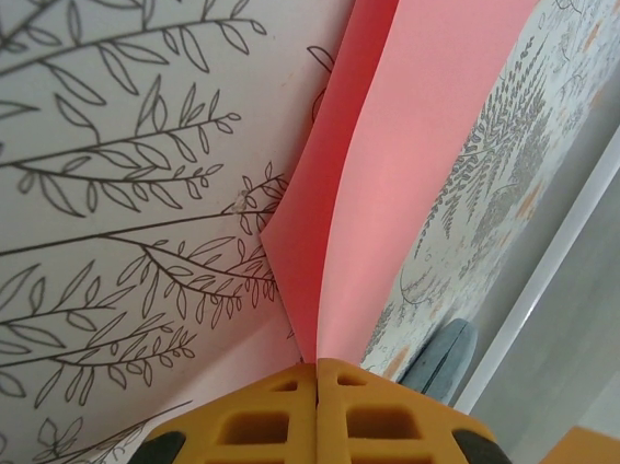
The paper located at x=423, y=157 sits 12.9 cm from the camera.
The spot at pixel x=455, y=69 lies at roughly 11.7 cm from the camera.
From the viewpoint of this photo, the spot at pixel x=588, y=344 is 61.7 cm away.
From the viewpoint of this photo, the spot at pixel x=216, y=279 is 8.1 cm away.
